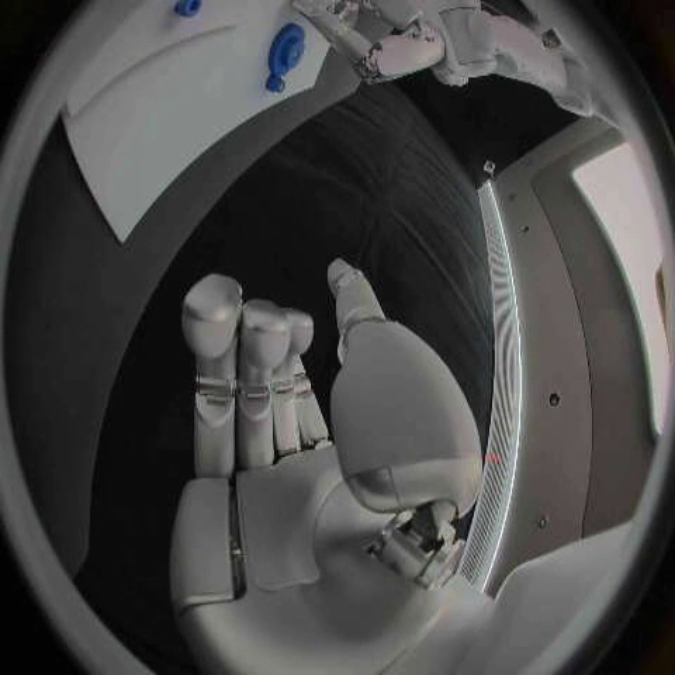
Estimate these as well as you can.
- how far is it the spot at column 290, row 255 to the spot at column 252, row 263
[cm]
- 13.3 centimeters.
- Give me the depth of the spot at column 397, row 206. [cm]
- 92.2 centimeters.
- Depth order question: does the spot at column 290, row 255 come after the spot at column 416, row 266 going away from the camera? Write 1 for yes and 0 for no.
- 0
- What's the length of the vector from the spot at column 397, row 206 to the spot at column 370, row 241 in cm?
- 33.6 centimeters.
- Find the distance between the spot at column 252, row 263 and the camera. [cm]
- 55.2 centimeters.
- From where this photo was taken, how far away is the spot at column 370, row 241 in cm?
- 78.9 centimeters.
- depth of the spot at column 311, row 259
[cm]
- 65.3 centimeters.
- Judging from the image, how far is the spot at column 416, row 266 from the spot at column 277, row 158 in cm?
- 78.2 centimeters.
